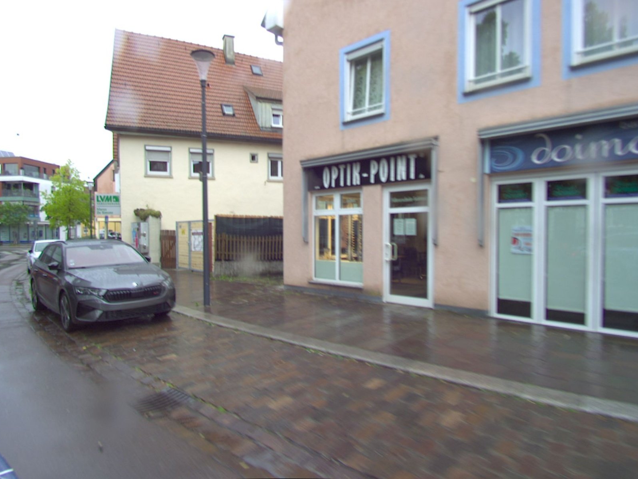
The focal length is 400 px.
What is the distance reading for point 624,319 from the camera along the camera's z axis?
19.5 ft

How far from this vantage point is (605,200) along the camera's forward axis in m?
5.85

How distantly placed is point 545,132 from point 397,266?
331cm

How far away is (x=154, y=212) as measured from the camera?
617 inches

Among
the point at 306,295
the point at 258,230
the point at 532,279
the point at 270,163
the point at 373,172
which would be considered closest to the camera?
the point at 532,279

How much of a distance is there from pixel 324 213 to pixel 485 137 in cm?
433

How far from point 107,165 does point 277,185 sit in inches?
1606

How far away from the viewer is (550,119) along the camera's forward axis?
19.6 feet

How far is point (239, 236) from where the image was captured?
42.7 ft

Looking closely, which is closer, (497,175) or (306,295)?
(497,175)

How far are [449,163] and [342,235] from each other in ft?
12.5

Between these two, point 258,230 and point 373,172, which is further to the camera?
point 258,230

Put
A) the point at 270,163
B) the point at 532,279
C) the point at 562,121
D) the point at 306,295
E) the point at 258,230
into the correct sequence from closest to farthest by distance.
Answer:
the point at 562,121 → the point at 532,279 → the point at 306,295 → the point at 258,230 → the point at 270,163

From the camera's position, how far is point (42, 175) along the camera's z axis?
195ft

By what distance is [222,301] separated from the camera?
41.5ft

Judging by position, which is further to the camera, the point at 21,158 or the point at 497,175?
the point at 21,158

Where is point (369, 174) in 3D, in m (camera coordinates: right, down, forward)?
(1.00, -1.28, 8.11)

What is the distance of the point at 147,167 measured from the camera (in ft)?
54.7

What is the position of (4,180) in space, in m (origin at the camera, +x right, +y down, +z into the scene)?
(-46.87, -8.57, 55.80)

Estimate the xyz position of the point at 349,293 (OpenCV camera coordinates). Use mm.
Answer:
(626, 1113, 8601)

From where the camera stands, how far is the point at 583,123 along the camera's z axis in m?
5.84

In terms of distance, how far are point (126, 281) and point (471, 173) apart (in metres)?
5.95

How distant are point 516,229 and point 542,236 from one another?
395 millimetres
